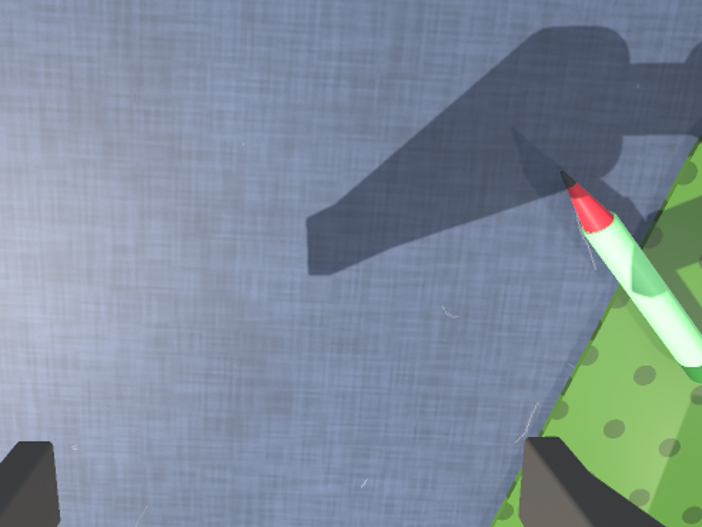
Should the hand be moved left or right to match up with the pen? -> right
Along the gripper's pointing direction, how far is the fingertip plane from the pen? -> around 5.9 centimetres
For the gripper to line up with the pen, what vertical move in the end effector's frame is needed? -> up: 1.9 centimetres
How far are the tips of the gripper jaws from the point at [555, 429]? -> around 12.2 centimetres
